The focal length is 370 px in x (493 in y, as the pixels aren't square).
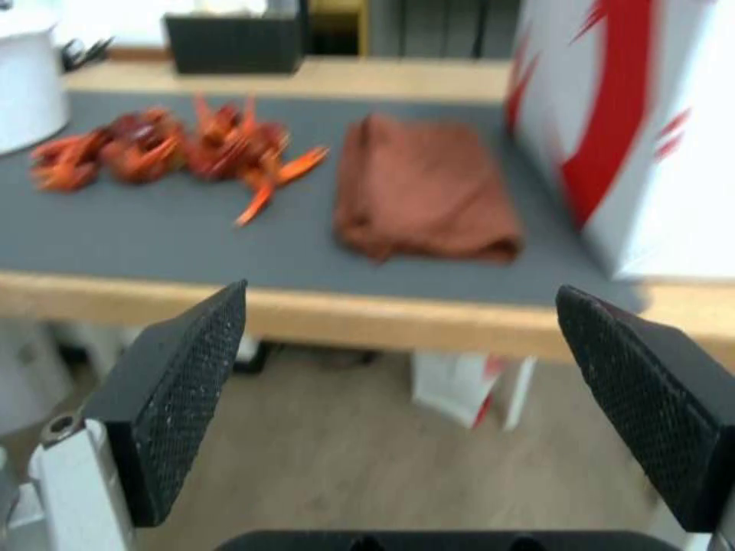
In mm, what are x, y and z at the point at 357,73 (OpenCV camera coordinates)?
(-20, -291, 707)

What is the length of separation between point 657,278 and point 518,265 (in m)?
0.091

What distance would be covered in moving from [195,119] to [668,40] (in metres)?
0.502

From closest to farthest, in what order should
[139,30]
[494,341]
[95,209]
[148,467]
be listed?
1. [148,467]
2. [494,341]
3. [95,209]
4. [139,30]

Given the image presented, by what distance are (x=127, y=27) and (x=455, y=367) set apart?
99.5 cm

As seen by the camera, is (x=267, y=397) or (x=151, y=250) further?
(x=267, y=397)

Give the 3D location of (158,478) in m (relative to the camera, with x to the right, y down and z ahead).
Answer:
(-0.043, 0.031, 0.076)

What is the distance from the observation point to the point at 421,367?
1.063m

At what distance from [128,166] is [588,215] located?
1.308ft

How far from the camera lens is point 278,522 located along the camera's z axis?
893 mm

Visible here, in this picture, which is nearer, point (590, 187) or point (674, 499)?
point (674, 499)

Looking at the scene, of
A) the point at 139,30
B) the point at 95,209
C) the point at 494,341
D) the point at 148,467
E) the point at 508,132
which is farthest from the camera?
the point at 139,30

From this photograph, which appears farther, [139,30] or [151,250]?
[139,30]

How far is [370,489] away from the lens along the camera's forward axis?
94.1cm

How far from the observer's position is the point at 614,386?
97 mm

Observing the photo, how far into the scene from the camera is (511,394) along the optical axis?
41.50 inches

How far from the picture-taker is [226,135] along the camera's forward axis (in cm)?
39.4

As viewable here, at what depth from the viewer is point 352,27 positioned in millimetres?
2203

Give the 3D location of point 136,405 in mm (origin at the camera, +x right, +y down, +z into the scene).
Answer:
(-45, 19, 72)

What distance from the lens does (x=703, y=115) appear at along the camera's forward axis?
0.208 metres

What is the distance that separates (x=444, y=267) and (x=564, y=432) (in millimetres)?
998

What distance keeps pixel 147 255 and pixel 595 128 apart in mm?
339

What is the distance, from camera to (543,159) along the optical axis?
360 mm
